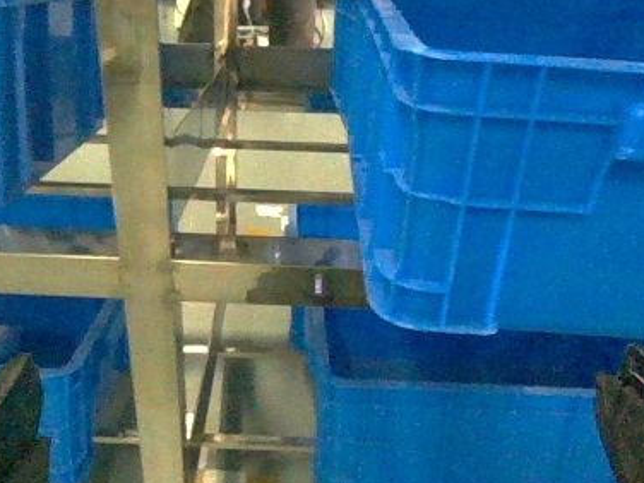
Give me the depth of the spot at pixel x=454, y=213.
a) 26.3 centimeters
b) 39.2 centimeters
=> b
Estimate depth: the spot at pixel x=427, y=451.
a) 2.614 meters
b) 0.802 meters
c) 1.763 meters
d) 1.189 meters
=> b
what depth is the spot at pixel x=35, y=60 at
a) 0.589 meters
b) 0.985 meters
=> a
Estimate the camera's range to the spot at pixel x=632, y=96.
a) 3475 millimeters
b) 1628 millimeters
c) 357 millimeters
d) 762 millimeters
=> c
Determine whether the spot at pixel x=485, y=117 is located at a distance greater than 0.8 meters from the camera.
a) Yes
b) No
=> b
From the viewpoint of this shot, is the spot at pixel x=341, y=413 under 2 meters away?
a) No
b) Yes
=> b
